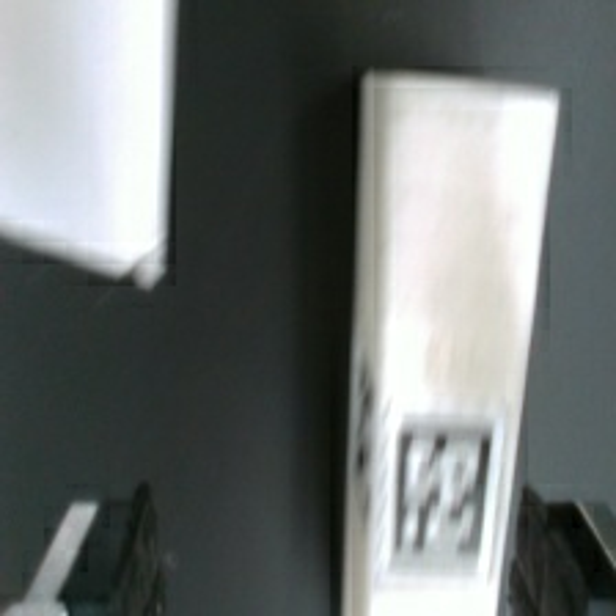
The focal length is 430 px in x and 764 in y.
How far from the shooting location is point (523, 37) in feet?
0.403

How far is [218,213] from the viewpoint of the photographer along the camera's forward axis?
0.129 metres

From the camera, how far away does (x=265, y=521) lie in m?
0.147

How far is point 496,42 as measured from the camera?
0.123 m

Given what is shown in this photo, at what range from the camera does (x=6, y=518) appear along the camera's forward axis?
0.140 m

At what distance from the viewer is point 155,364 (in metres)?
0.136

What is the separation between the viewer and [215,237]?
0.130 meters
